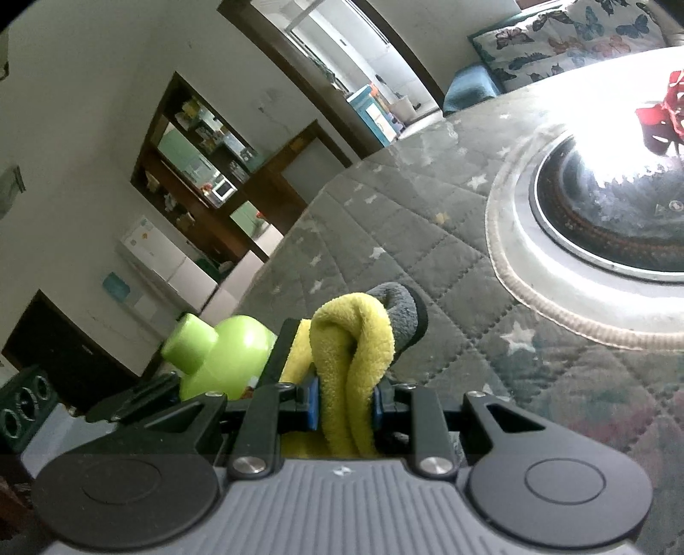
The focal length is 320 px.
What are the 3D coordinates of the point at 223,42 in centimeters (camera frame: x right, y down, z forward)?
(-93.1, -200.6, 177.6)

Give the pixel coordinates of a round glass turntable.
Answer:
(607, 214)

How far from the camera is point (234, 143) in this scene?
108.96 inches

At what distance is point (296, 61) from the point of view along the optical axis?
1902 millimetres

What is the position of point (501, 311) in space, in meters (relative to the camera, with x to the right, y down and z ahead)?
(0.098, 0.009, 0.178)

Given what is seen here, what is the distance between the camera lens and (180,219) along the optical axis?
154.42 inches

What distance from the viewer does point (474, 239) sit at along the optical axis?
240 mm

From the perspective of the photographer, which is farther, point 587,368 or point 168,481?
point 587,368

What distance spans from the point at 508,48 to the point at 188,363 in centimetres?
183.5

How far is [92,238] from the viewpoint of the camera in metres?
3.15

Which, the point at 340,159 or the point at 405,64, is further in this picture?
the point at 405,64

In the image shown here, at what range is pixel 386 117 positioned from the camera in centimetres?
315.4

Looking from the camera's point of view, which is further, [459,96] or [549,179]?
[459,96]

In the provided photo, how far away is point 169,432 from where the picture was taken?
0.228 feet

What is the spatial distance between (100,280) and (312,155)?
3138mm

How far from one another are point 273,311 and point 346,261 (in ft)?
0.40

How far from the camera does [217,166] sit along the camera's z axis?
9.661 feet

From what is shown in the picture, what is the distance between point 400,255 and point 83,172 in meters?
4.59
